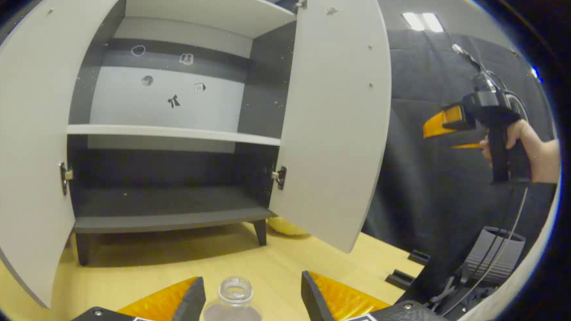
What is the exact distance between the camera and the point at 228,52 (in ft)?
2.098

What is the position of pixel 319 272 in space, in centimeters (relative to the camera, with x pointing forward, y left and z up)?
(47.6, -10.5, -33.2)

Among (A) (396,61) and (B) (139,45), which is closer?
(B) (139,45)

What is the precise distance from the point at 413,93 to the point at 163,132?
1.331 m

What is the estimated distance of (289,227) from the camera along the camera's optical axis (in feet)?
2.106

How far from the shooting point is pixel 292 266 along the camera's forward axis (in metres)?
0.486

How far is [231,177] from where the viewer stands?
28.66 inches

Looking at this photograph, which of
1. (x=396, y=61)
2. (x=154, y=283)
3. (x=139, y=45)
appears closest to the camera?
(x=154, y=283)

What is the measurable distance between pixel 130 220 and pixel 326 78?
0.551 metres

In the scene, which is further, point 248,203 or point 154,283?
point 248,203

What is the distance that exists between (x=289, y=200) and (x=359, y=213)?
0.185m

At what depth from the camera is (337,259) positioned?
55.2 centimetres

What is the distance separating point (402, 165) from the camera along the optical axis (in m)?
1.106

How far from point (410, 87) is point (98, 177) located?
5.273 feet

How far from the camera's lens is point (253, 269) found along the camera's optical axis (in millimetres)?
446

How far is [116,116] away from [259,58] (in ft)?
1.712

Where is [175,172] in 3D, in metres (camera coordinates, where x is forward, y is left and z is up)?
(0.595, 0.350, -0.042)

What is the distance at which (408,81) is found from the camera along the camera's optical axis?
42.16 inches

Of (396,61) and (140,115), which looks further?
(396,61)

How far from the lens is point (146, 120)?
1.714 feet

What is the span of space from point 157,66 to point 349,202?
0.677 m

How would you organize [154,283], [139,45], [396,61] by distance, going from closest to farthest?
[154,283]
[139,45]
[396,61]

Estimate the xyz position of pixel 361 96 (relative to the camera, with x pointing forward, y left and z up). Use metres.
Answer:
(0.367, -0.151, 0.139)
